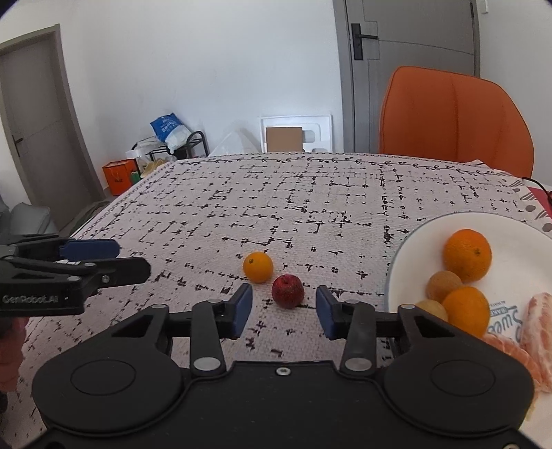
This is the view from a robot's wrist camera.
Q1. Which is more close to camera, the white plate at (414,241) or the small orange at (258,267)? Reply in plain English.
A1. Of the two, the white plate at (414,241) and the small orange at (258,267), the one nearest the camera is the white plate.

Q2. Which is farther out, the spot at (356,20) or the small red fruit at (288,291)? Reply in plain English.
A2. Ranking the spot at (356,20) and the small red fruit at (288,291) by depth, the farther comes out as the spot at (356,20).

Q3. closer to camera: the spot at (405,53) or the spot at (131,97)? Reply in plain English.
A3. Between the spot at (405,53) and the spot at (131,97), the one that comes first in depth is the spot at (405,53).

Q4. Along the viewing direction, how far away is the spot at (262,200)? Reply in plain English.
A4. The depth at the spot at (262,200) is 30.9 centimetres.

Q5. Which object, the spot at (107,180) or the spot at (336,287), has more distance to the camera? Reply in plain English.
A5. Of the pair the spot at (107,180) and the spot at (336,287), the one farther out is the spot at (107,180).

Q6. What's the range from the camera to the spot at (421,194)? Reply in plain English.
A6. The spot at (421,194) lies at roughly 27.9 centimetres from the camera.

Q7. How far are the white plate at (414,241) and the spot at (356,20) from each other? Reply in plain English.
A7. Measured in 3D, the distance from the white plate at (414,241) to the spot at (356,20) is 152.3 centimetres.

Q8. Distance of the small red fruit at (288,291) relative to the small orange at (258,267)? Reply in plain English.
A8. The small red fruit at (288,291) lies at a distance from the small orange at (258,267) of about 3.5 centimetres.

